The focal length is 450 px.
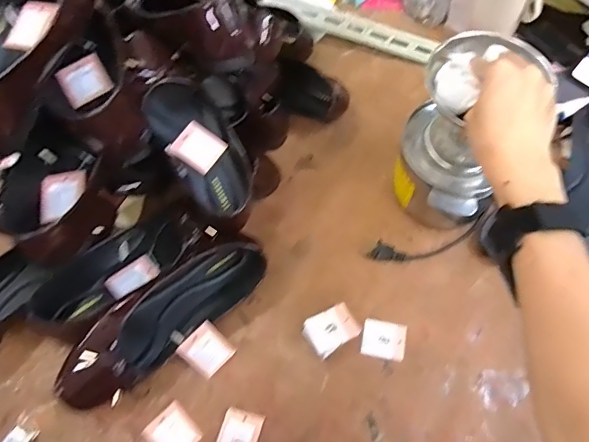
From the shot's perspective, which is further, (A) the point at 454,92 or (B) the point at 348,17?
(B) the point at 348,17

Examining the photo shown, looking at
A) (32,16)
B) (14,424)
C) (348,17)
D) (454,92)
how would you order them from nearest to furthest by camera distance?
1. (454,92)
2. (32,16)
3. (14,424)
4. (348,17)

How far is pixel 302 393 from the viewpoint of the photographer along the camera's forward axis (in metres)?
0.498

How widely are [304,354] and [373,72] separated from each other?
1.495 ft

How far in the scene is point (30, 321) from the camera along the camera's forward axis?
0.551 metres

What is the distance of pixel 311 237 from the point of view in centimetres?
58.6

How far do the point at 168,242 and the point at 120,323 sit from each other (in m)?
0.126

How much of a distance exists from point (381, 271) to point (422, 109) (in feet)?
0.683

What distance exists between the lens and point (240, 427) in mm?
484

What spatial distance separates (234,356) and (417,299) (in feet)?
0.744

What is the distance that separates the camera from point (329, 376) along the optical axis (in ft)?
1.657

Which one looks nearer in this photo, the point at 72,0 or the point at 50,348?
the point at 72,0

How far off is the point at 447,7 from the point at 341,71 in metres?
0.214

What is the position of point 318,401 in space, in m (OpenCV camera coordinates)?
(0.027, 0.198, 0.494)

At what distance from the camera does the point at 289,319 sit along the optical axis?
0.544 meters

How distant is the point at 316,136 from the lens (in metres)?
0.659

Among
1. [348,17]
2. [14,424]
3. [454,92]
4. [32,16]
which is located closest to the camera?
[454,92]

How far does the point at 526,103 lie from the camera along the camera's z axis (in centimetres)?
32.5

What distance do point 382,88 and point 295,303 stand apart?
368 millimetres

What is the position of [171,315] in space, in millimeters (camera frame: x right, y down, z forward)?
(-138, 107, 533)

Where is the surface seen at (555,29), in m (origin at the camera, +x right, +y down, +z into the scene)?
(0.433, -0.319, 0.690)

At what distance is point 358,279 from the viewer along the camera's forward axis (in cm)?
55.8
